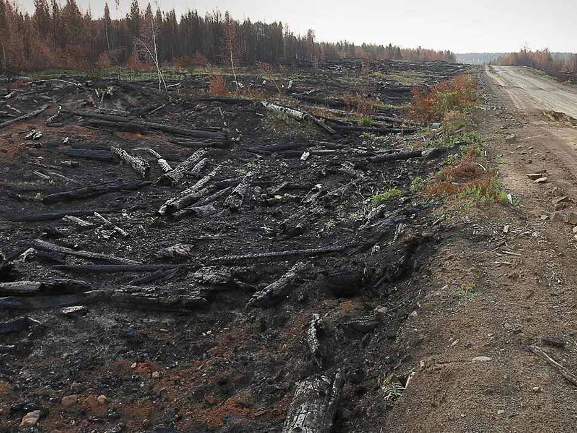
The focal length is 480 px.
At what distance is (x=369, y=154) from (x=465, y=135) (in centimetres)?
279

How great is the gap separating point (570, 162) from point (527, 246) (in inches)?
191

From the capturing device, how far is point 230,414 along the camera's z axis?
14.9ft

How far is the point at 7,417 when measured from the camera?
4.71 metres

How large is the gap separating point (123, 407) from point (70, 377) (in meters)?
0.87

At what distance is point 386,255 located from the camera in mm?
6625

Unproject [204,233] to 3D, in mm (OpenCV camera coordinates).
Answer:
(-1563, 317, 9073)

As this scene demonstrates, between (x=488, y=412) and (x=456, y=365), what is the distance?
2.03ft

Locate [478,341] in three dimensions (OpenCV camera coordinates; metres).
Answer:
(1.67, 1.10, 4.18)

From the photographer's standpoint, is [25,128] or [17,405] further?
[25,128]

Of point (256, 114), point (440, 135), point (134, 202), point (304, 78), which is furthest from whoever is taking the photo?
point (304, 78)

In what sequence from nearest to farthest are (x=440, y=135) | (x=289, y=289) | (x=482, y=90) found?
1. (x=289, y=289)
2. (x=440, y=135)
3. (x=482, y=90)

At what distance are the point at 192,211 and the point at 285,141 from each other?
7.07 meters

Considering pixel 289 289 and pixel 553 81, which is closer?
pixel 289 289

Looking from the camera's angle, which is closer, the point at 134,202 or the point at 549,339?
the point at 549,339

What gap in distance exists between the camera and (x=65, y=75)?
3110 cm

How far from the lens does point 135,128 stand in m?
17.6

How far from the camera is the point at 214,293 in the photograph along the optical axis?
6.83 metres

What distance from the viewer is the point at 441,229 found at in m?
6.92

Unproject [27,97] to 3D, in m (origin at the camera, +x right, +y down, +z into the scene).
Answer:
(-11.72, -5.35, 22.23)

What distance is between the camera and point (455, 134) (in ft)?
47.2

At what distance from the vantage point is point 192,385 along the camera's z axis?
5156mm

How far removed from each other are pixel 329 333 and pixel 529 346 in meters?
2.08
